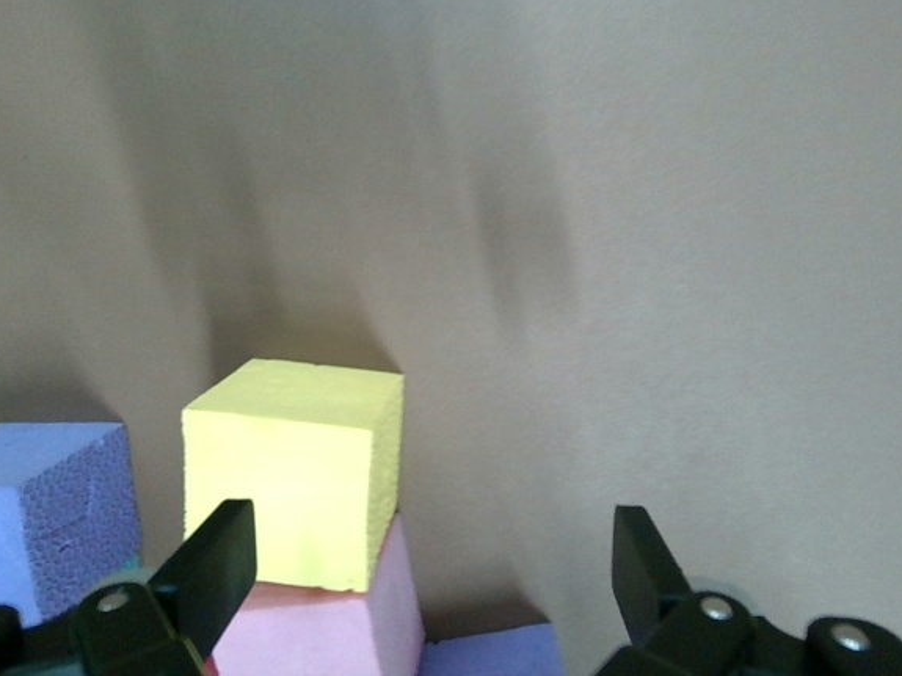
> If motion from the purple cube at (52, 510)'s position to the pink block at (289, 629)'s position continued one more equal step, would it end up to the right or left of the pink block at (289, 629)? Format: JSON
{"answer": "right"}
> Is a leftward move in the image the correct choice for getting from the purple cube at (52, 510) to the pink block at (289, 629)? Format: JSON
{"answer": "no"}
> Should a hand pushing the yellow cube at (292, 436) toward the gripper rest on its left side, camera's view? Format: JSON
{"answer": "yes"}
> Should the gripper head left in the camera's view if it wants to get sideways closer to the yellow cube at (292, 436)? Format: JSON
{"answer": "yes"}
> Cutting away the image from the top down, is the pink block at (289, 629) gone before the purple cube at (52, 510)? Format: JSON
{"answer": "no"}
